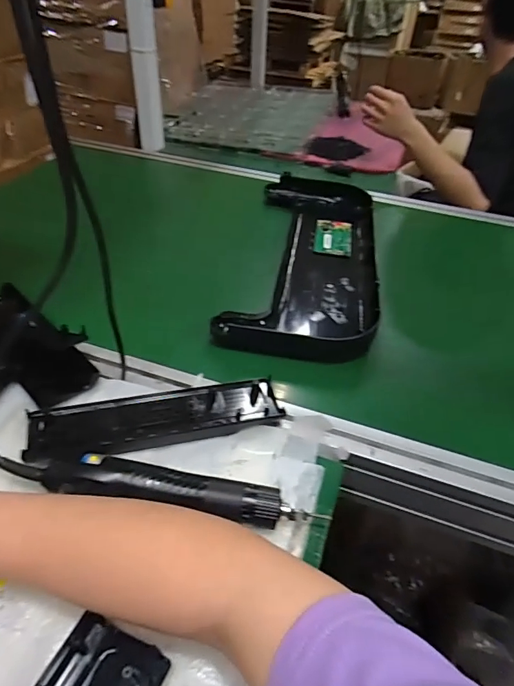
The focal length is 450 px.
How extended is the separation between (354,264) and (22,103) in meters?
1.151

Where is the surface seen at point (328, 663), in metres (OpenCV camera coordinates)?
(0.033, 0.146, 0.204)

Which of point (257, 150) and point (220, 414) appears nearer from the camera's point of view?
point (220, 414)

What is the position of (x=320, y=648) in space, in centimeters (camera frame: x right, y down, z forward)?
(3.0, 14.4, 21.1)

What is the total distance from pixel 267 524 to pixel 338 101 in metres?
1.409

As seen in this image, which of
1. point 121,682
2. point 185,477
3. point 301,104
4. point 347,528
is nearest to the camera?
point 121,682

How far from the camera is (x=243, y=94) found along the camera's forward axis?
151.0 centimetres

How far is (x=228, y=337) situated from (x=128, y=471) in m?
0.237

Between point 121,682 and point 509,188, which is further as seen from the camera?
point 509,188

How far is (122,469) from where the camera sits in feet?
1.239

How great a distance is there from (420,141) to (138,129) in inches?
25.46

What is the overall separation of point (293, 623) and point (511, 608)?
110.4cm

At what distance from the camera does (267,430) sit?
1.483 ft

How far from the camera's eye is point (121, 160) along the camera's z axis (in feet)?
3.391

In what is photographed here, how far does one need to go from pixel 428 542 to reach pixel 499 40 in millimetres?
1156

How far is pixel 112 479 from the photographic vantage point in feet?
1.210

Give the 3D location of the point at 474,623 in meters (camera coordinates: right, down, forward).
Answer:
(0.442, 0.570, 0.908)

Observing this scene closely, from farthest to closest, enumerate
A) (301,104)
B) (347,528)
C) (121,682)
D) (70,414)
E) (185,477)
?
(301,104)
(347,528)
(70,414)
(185,477)
(121,682)

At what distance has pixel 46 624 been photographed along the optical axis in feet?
1.046

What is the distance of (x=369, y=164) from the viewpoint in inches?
43.08

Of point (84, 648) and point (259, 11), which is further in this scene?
point (259, 11)

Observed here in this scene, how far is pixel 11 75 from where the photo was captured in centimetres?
122.6

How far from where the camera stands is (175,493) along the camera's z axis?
366 millimetres
